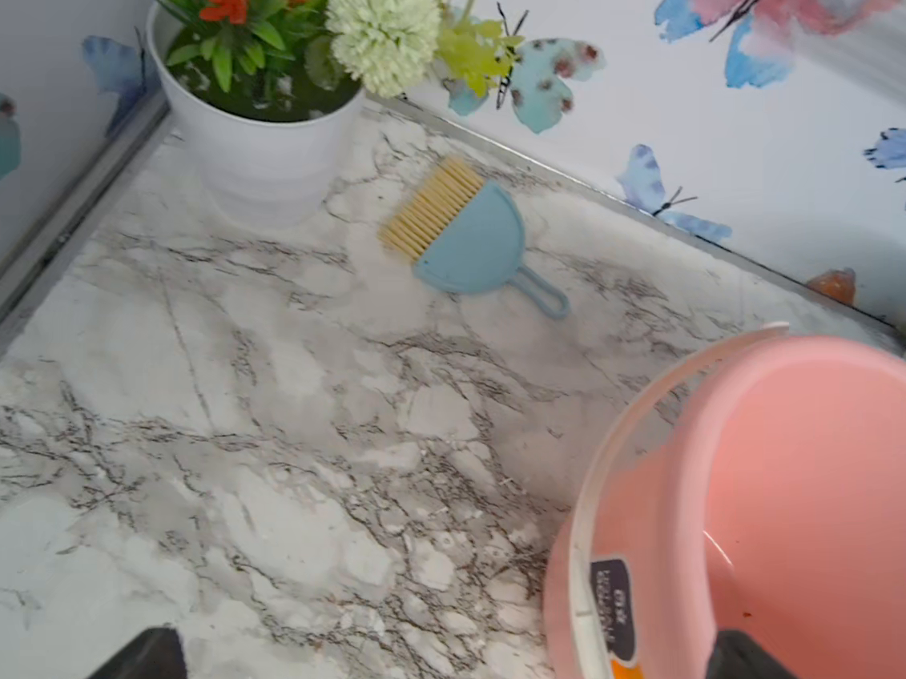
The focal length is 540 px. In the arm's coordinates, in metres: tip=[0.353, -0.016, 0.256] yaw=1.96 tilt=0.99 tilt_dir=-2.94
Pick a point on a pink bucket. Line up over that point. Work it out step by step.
Pink bucket: at (833, 518)
Spot straight below the gripper: (322, 655)
Offset right in the picture ≈ 0.279 m
Offset up in the picture ≈ 0.065 m
Picture right, in the arm's axes = (cos(yaw), sin(yaw)) = (cos(1.96), sin(1.96)) = (-0.379, 0.925)
Picture up, in the arm's axes = (-sin(yaw), cos(yaw)) = (-0.925, -0.379)
Move = offset right × picture right + offset up × picture up = 0.279 × (-0.379, 0.925) + 0.065 × (-0.925, -0.379) = (-0.166, 0.233) m
Goal = tip + move = (0.353, -0.016) + (-0.166, 0.233) = (0.187, 0.217) m
Distance to move = √((-0.166)² + 0.233²) = 0.286 m
Lined up before the move (within 0.02 m)? 0.286 ≥ 0.02, so no
